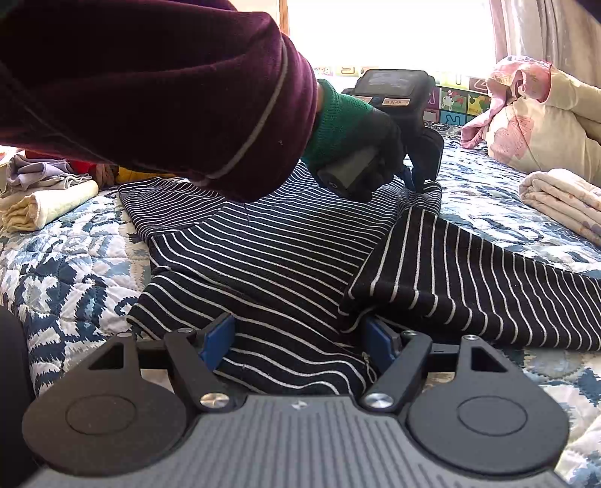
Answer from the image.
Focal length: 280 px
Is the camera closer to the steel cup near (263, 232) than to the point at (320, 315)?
Steel cup not found
So which is further, the blue-and-white quilted bedspread near (75, 271) or the point at (446, 206)?
The point at (446, 206)
Are the camera and the point at (513, 164) more than 10 in apart?
Yes
I'd like the distance from the camera to the point at (339, 326).
Approx. 5.8 in
